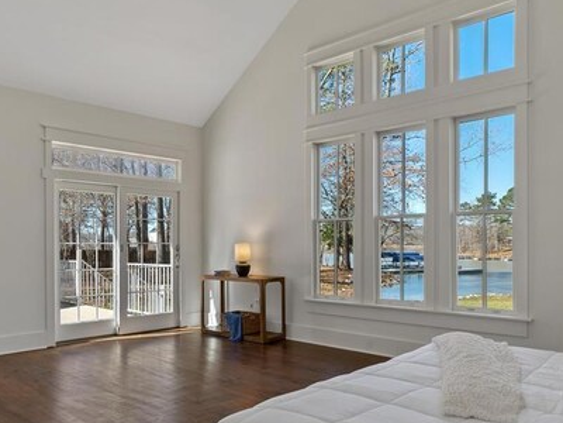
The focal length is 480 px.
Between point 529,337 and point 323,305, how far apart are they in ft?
7.27

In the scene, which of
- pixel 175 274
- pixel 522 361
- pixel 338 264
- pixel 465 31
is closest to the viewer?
pixel 522 361

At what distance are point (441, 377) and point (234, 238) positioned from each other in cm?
483

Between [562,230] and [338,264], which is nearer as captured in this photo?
[562,230]

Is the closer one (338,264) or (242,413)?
(242,413)

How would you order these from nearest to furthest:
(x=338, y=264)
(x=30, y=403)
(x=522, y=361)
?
(x=522, y=361) → (x=30, y=403) → (x=338, y=264)

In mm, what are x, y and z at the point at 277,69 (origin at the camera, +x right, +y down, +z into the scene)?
(-41, -1778, 6192)

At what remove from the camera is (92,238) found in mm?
5972

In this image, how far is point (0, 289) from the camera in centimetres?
516

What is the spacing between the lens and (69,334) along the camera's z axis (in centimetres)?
573

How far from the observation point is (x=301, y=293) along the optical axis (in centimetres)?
575

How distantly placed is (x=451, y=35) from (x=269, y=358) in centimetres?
363

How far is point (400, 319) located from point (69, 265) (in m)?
3.89

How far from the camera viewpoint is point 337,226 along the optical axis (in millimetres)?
5562

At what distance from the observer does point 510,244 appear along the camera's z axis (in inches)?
167

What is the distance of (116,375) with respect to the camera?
13.9ft

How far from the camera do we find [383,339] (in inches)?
194

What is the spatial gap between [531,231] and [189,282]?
4.55 meters

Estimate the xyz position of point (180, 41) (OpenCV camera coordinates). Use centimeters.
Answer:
(-118, -199, 582)

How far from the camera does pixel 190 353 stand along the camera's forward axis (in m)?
5.14

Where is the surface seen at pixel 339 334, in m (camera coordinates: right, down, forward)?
(0.66, 1.39, 5.33)

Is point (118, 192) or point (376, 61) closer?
point (376, 61)

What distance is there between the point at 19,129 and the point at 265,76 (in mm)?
2968
